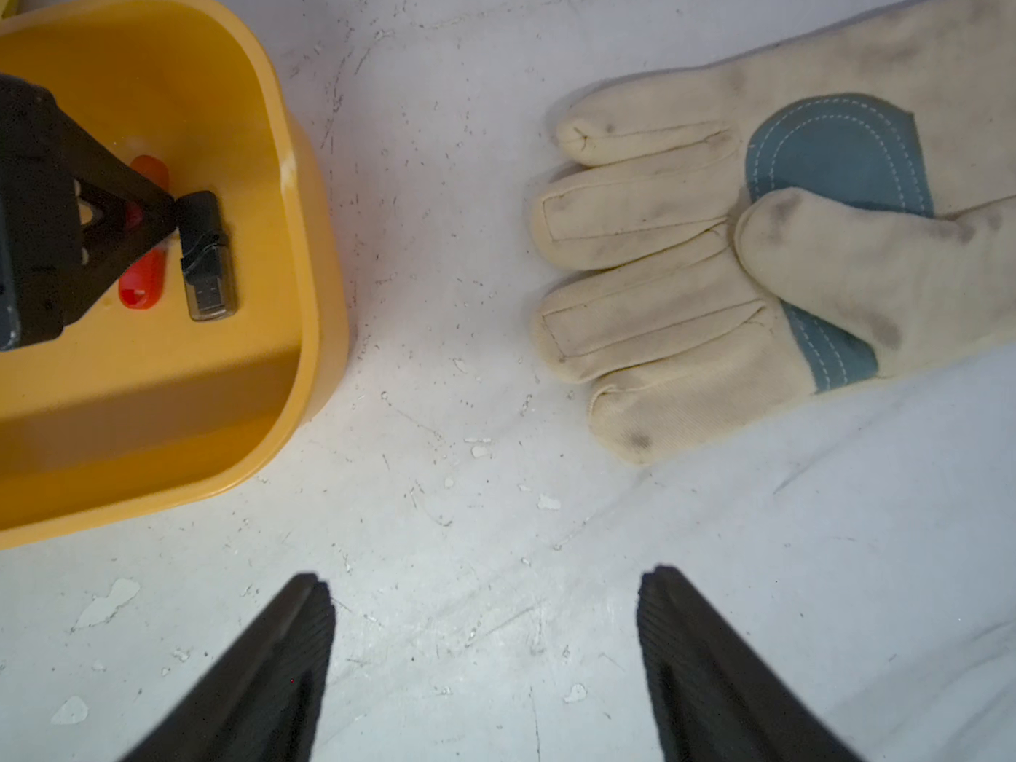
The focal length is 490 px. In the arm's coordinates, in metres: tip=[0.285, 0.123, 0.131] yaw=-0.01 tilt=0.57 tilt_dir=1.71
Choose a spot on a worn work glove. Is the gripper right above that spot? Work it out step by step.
Worn work glove: pixel (860, 201)
Where the gripper would land: (509, 473)
Error right in the image ≈ 0.145 m
Error up in the image ≈ 0.106 m
Image right, in the arm's axes = (cos(yaw), sin(yaw)) = (cos(-0.01), sin(-0.01)) = (1.000, -0.010)
Image up, in the arm's axes = (-sin(yaw), cos(yaw)) = (0.010, 1.000)
Move = error right * image right + error up * image up = 0.145 * (1.000, -0.010) + 0.106 * (0.010, 1.000) = (0.146, 0.105) m
Goal = tip + move = (0.285, 0.123) + (0.146, 0.105) = (0.431, 0.228) m
Distance to move = sqrt(0.146^2 + 0.105^2) = 0.180 m
Lined up (within 0.02 m)? 0.180 >= 0.02, so no
